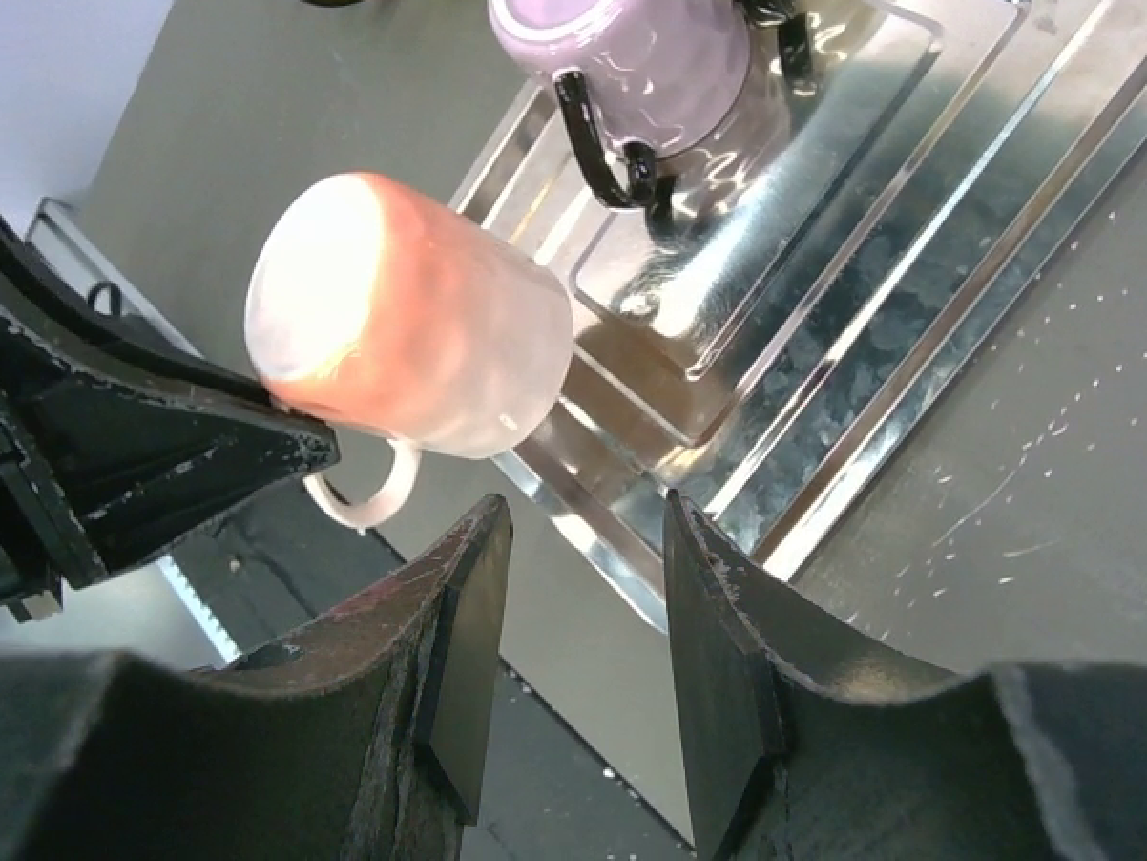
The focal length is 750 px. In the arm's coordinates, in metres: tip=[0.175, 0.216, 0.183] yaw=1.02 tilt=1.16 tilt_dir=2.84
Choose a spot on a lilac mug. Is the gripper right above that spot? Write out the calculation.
Lilac mug: at (632, 31)
Going straight down, the gripper lands at: (800, 545)
Gap right in the image ≈ -0.031 m
Gap up in the image ≈ 0.186 m
Image right, in the arm's axes = (cos(yaw), sin(yaw)) = (cos(1.02), sin(1.02)) = (0.523, 0.852)
Image up, in the arm's axes = (-sin(yaw), cos(yaw)) = (-0.852, 0.523)
Move = gap right · image right + gap up · image up = -0.031 · (0.523, 0.852) + 0.186 · (-0.852, 0.523) = (-0.175, 0.071) m
Target = tip + move = (0.175, 0.216) + (-0.175, 0.071) = (0.000, 0.287) m
Distance to move = √((-0.175)² + 0.071²) = 0.189 m
Lined up (within 0.02 m)? 0.189 ≥ 0.02, so no
